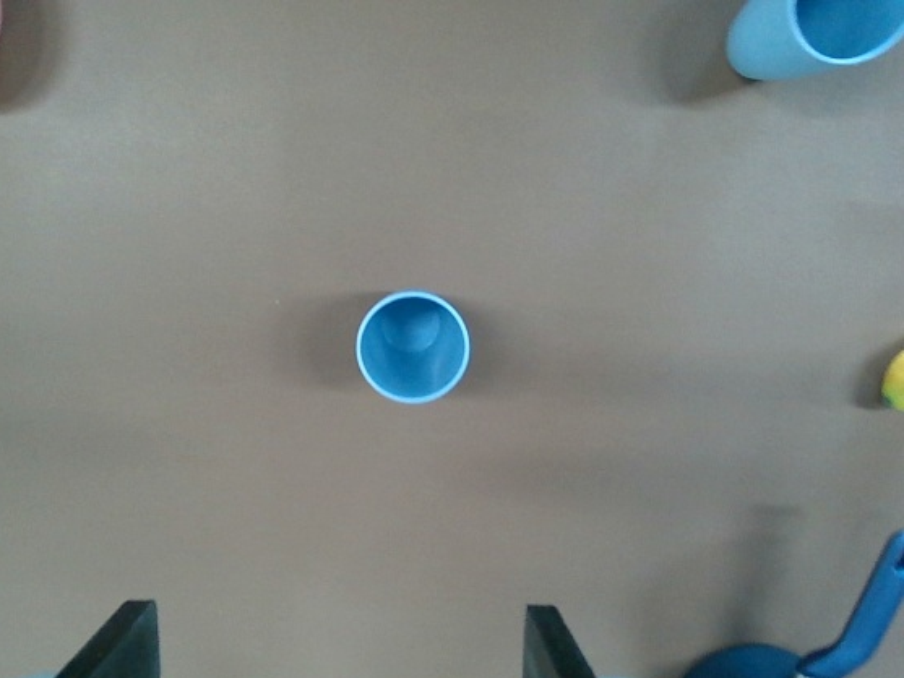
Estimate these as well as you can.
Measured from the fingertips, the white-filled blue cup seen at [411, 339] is 39.0 centimeters away.
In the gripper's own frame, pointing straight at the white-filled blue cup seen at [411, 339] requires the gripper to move up.
